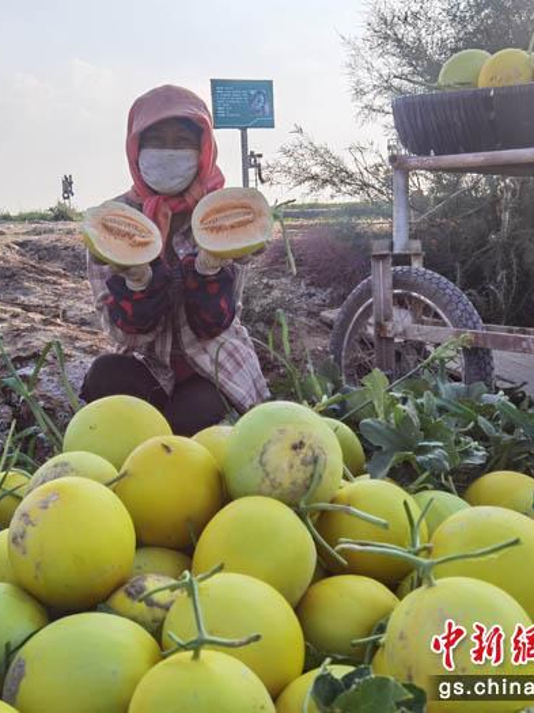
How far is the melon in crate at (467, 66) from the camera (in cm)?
425.8
